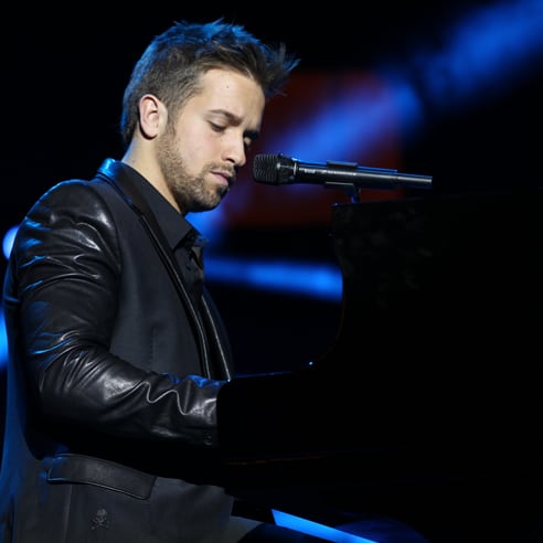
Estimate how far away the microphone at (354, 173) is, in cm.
782.1
